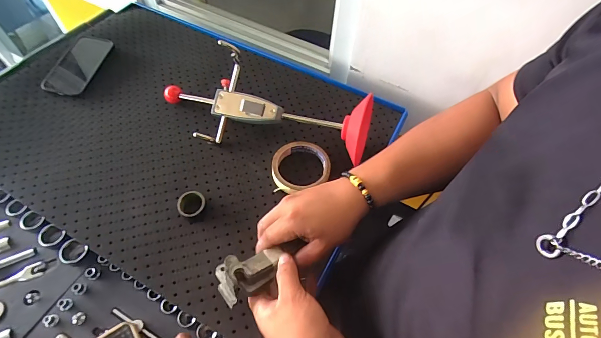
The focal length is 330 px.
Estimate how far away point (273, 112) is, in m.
0.465
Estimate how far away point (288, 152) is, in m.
0.515
